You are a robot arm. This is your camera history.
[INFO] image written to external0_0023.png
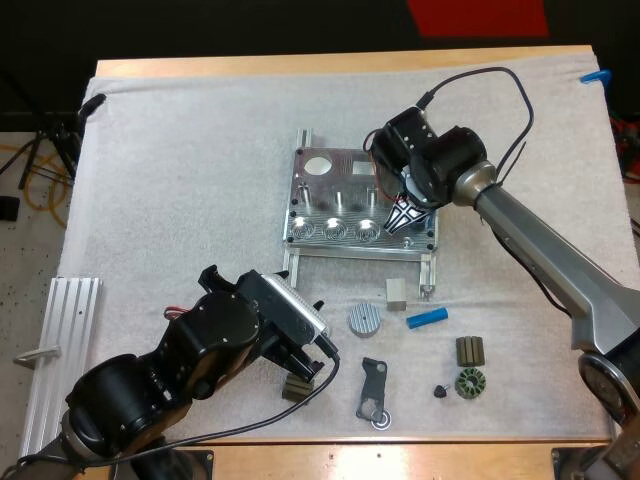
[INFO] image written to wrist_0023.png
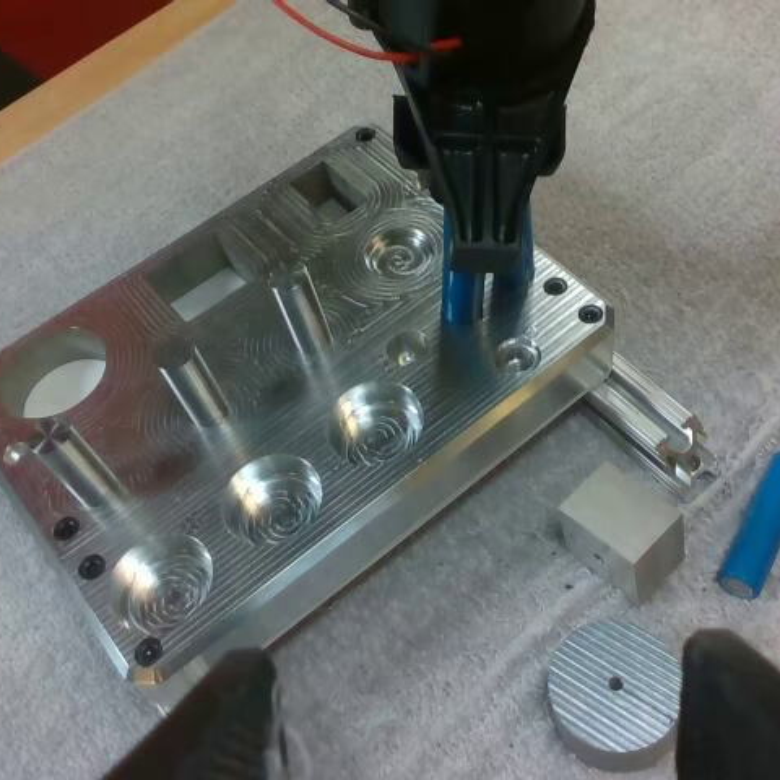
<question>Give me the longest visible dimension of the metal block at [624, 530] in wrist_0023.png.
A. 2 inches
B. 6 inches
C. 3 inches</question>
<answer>A.</answer>
